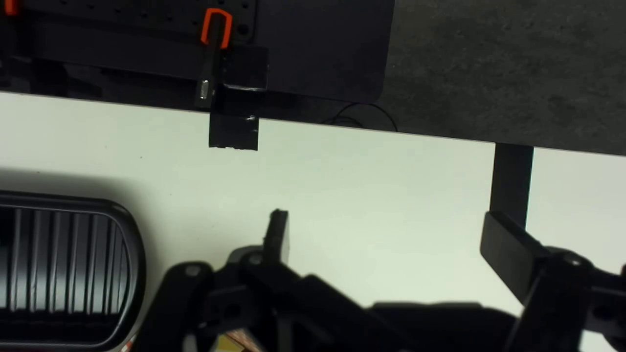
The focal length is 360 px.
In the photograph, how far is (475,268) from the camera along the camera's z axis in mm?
433

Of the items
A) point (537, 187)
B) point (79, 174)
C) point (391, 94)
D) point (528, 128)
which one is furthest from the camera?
point (528, 128)

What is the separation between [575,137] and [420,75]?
0.65 metres

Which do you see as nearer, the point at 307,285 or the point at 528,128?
the point at 307,285

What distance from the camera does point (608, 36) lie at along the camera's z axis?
1285 mm

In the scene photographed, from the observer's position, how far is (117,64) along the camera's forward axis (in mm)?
391

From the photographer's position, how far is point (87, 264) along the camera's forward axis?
361mm

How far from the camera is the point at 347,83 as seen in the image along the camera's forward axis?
0.44m

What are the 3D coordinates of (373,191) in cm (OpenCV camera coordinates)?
(6.6, 1.7, 40.0)

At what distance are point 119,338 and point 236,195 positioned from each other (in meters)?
0.18

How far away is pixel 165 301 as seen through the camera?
9.5 cm

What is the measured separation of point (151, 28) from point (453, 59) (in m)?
1.08

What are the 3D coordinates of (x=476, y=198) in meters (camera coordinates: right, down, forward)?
(0.190, 0.025, 0.422)

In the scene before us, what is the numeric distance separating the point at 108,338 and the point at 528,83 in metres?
1.41

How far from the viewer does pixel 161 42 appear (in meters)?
0.40

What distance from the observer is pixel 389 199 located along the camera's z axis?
40.4cm

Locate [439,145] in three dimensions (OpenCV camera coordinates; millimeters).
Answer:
(142, -35, 407)

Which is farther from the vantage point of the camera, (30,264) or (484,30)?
(484,30)

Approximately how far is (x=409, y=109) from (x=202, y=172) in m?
0.98

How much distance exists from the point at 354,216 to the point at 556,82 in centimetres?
125.9

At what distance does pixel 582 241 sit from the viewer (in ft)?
1.49

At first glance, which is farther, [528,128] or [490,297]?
[528,128]

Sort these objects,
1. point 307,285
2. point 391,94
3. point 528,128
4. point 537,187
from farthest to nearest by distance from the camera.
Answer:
point 528,128
point 391,94
point 537,187
point 307,285
